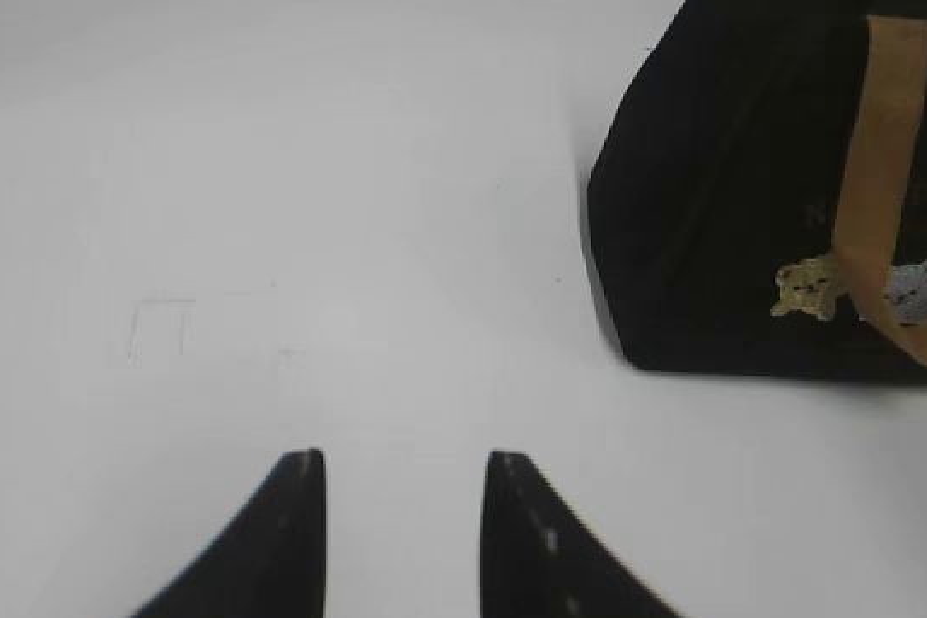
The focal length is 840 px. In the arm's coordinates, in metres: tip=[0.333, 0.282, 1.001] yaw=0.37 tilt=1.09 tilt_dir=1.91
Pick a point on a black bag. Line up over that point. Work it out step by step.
Black bag: pixel (729, 195)
Going straight down, the gripper lands: below the picture
Error right in the picture: about 0.148 m
Error up in the picture: about 0.215 m
Picture right, in the arm's axes = (cos(yaw), sin(yaw)) = (cos(0.37), sin(0.37)) = (0.932, 0.362)
Picture up, in the arm's axes = (-sin(yaw), cos(yaw)) = (-0.362, 0.932)
Move = error right * picture right + error up * picture up = 0.148 * (0.932, 0.362) + 0.215 * (-0.362, 0.932) = (0.060, 0.254) m
Goal = tip + move = (0.333, 0.282) + (0.060, 0.254) = (0.393, 0.536) m
Distance to move = sqrt(0.060^2 + 0.254^2) = 0.261 m
Already lined up (within 0.02 m)? 0.261 >= 0.02, so no
